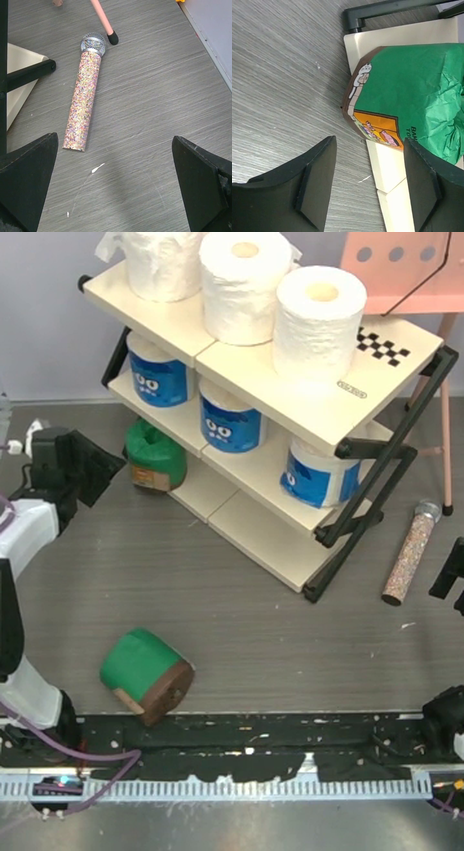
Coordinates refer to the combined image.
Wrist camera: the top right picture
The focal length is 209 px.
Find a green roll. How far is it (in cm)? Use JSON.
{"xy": [414, 92], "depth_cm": 16.8}
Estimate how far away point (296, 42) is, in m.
0.220
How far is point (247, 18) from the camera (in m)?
0.188
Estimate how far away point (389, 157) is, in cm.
30.4
